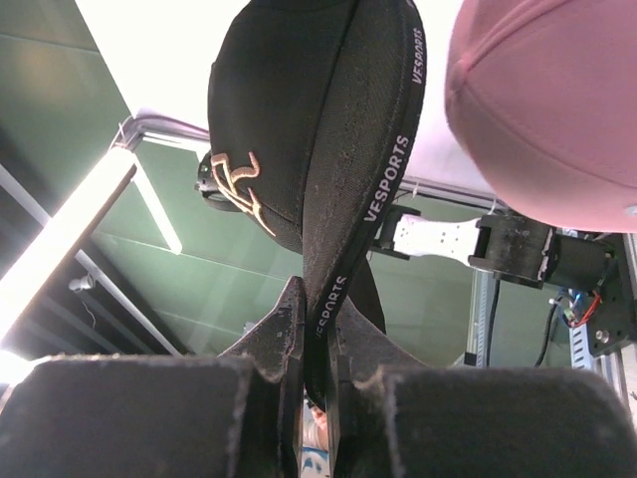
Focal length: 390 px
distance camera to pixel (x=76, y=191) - 82 centimeters.
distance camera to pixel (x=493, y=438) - 3 centimeters.
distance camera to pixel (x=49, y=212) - 195 centimeters.
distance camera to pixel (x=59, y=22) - 102 centimeters.
